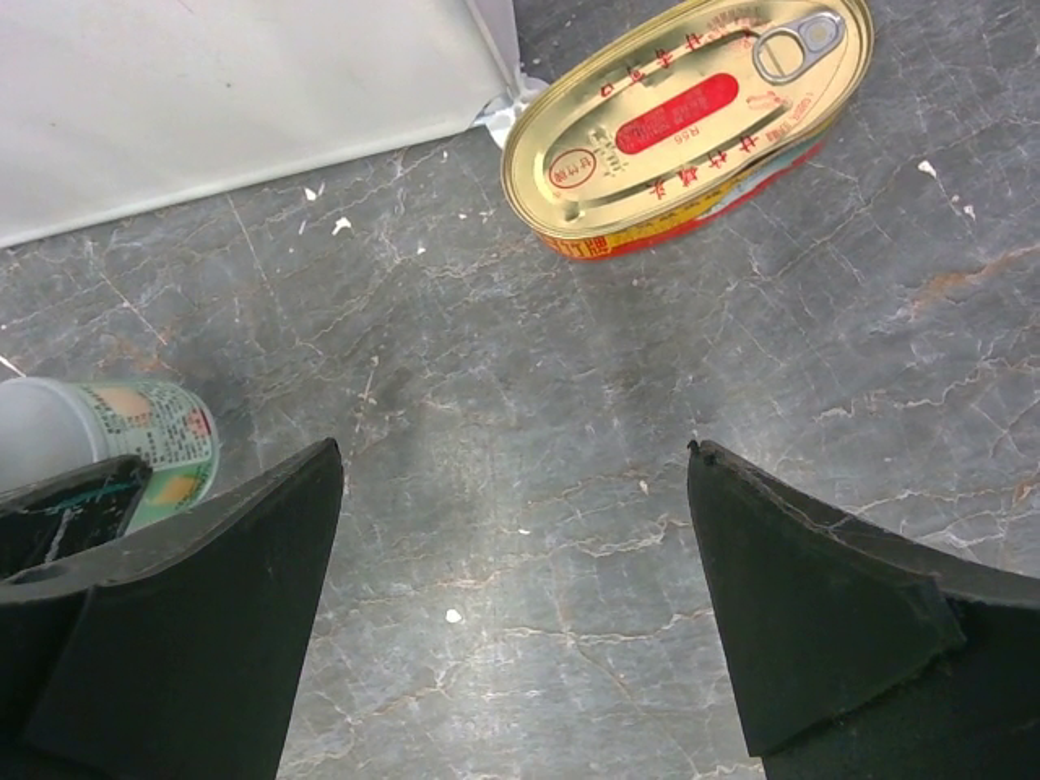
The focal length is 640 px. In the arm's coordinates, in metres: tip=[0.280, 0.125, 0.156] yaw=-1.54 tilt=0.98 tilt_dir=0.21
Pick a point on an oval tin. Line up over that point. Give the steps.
Oval tin: at (717, 96)
Where the gripper would land: (595, 449)
Error right in the image ≈ 0.055 m
Error up in the image ≈ 0.137 m
Image right, in the arm's axes = (cos(yaw), sin(yaw)) = (cos(-1.54), sin(-1.54)) = (0.031, -1.000)
Image up, in the arm's axes = (-sin(yaw), cos(yaw)) = (1.000, 0.031)
Move = error right * image right + error up * image up = 0.055 * (0.031, -1.000) + 0.137 * (1.000, 0.031) = (0.139, -0.051) m
Goal = tip + move = (0.280, 0.125) + (0.139, -0.051) = (0.419, 0.074) m
Distance to move = sqrt(0.139^2 + (-0.051)^2) = 0.148 m
Lined up already (within 0.02 m)? 0.148 >= 0.02, so no
